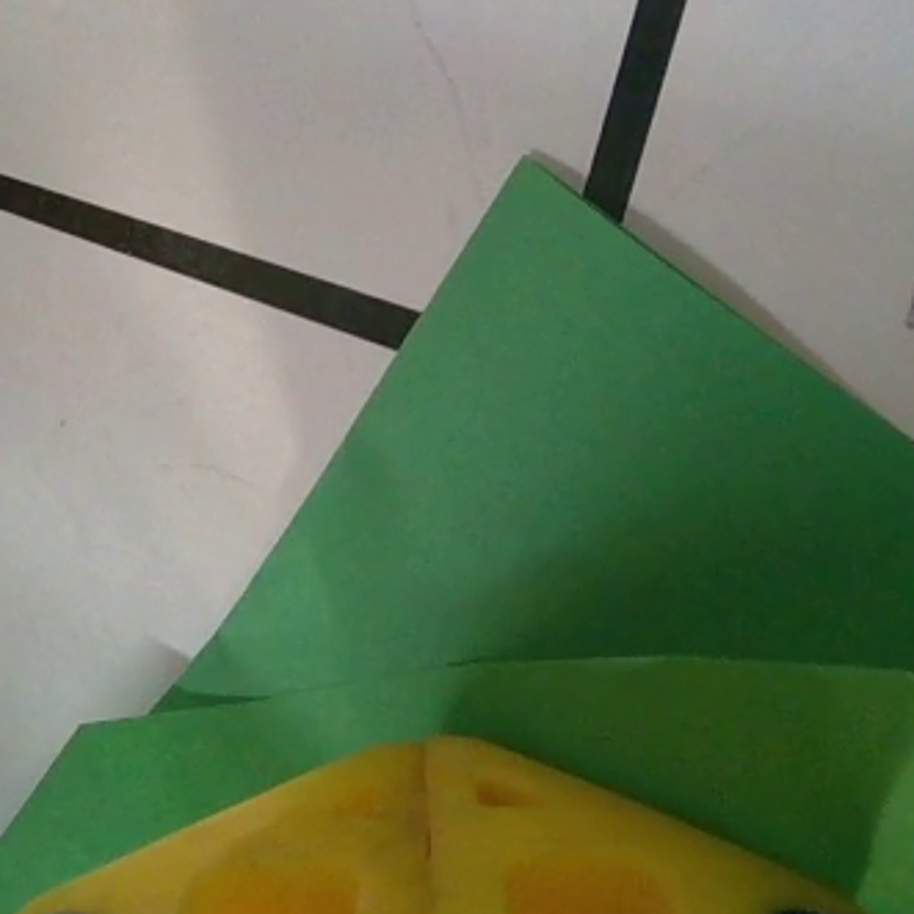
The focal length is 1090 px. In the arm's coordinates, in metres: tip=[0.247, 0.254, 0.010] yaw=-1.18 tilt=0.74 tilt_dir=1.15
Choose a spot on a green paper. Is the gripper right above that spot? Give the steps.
Green paper: pixel (589, 468)
Spot straight below the gripper: (445, 790)
Error right in the picture ≈ 0.016 m
Error up in the picture ≈ 0.028 m
Picture right, in the arm's axes = (cos(yaw), sin(yaw)) = (cos(-1.18), sin(-1.18)) = (0.381, -0.925)
Picture up, in the arm's axes = (-sin(yaw), cos(yaw)) = (0.925, 0.381)
Move = error right · picture right + error up · picture up = 0.016 · (0.381, -0.925) + 0.028 · (0.925, 0.381) = (0.032, -0.004) m
New position = tip + move = (0.247, 0.254) + (0.032, -0.004) = (0.279, 0.250) m
Distance to move = √(0.032² + (-0.004)²) = 0.032 m
Lined up (within 0.02 m)? 0.032 ≥ 0.02, so no
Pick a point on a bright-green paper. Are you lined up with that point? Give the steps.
Bright-green paper: pixel (755, 619)
Spot straight below the gripper: (445, 790)
Error right in the picture ≈ 0.029 m
Error up in the picture ≈ 0.017 m
Picture right, in the arm's axes = (cos(yaw), sin(yaw)) = (cos(-1.18), sin(-1.18)) = (0.381, -0.925)
Picture up, in the arm's axes = (-sin(yaw), cos(yaw)) = (0.925, 0.381)
Move = error right · picture right + error up · picture up = 0.029 · (0.381, -0.925) + 0.017 · (0.925, 0.381) = (0.027, -0.020) m
New position = tip + move = (0.247, 0.254) + (0.027, -0.020) = (0.274, 0.234) m
Distance to move = √(0.027² + (-0.020)²) = 0.034 m
Lined up (within 0.02 m)? 0.034 ≥ 0.02, so no
